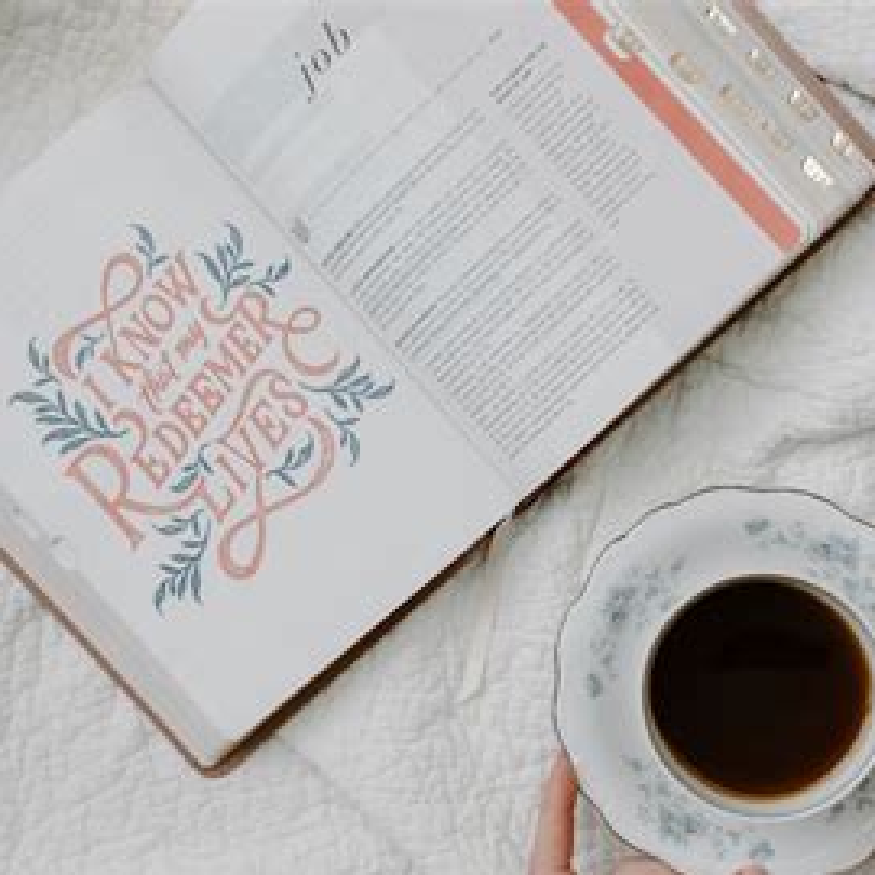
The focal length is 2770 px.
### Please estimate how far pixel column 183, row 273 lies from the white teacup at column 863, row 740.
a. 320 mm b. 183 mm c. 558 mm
a

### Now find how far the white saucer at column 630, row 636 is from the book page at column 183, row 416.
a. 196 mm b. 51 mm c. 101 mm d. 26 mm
a

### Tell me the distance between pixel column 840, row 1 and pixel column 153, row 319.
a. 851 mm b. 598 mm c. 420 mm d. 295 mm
d

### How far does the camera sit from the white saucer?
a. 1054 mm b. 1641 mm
a

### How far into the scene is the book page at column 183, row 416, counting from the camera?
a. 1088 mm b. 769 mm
a

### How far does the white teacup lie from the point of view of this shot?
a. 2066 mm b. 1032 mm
b

